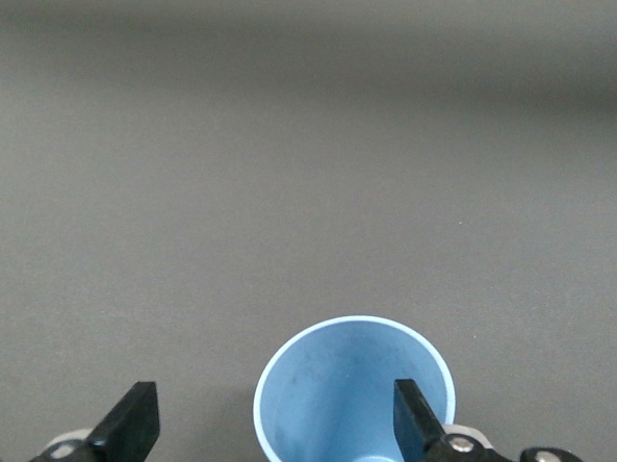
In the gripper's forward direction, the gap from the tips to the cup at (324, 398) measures 3.9 centimetres.
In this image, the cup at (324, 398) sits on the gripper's right.
